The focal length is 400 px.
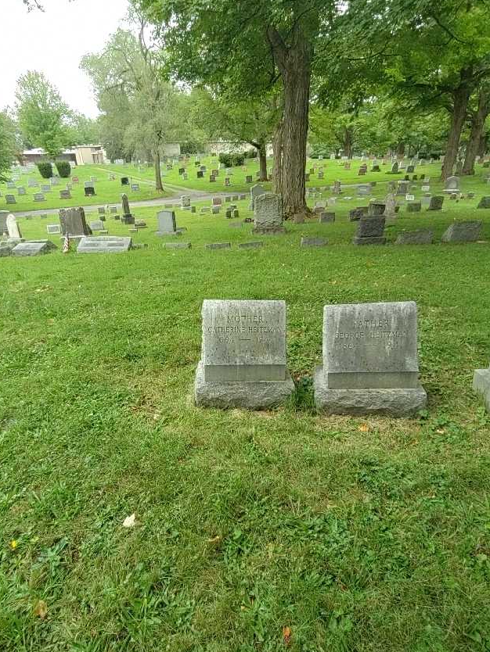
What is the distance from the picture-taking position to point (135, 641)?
2.02m

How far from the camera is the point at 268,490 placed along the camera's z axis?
2988 mm

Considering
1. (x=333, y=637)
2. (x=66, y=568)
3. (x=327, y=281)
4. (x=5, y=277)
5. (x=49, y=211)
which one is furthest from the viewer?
(x=49, y=211)

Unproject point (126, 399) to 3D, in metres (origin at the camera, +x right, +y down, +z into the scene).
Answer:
(-1.29, 0.80, 4.27)

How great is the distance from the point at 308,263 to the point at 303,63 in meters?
8.44

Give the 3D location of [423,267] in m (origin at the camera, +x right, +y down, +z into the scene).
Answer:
(3.81, -1.23, 8.56)

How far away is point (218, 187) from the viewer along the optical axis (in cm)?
3591

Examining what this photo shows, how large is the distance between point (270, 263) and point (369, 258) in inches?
92.9

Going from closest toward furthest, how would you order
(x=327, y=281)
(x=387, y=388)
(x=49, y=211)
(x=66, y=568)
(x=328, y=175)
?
(x=66, y=568), (x=387, y=388), (x=327, y=281), (x=49, y=211), (x=328, y=175)

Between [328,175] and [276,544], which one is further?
[328,175]

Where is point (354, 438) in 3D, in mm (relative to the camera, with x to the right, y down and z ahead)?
(1002, 1036, 3592)

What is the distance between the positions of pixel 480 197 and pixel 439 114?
63.2 feet

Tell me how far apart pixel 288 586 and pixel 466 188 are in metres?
29.2

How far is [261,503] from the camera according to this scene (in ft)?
9.45

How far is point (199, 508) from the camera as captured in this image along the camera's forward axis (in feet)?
9.27

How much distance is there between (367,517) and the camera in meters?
2.71

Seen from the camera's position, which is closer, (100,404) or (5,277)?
(100,404)

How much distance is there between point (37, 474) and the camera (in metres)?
3.20

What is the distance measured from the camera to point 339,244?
11.6m

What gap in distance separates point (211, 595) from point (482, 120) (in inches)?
1440

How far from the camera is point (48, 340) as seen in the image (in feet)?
19.1

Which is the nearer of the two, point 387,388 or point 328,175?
point 387,388

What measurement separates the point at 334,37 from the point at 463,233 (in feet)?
19.5
